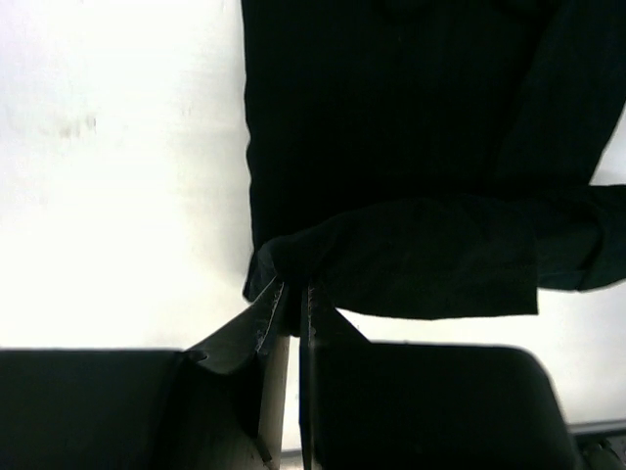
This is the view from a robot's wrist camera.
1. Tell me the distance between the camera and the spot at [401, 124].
9.6 in
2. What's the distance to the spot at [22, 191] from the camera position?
8.9 in
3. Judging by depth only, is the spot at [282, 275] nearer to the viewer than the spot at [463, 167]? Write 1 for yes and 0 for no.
1
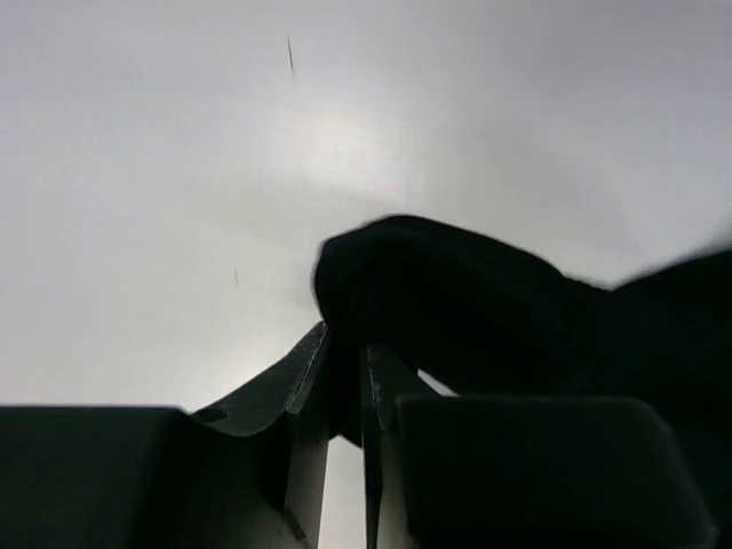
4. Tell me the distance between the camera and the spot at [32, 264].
9.8 in
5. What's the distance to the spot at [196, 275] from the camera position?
9.5 in
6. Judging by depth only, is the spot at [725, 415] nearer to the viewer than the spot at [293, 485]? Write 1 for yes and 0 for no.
0
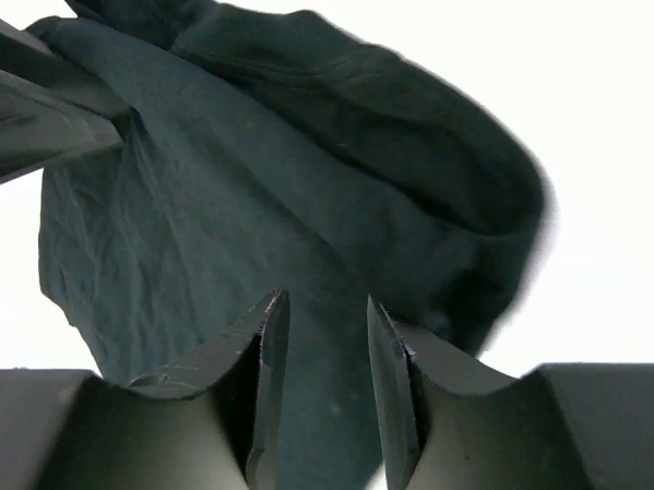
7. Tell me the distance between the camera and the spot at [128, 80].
7.9 in
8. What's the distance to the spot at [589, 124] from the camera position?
4.3 in
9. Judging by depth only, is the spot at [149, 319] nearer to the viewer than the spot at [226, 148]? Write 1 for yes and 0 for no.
0
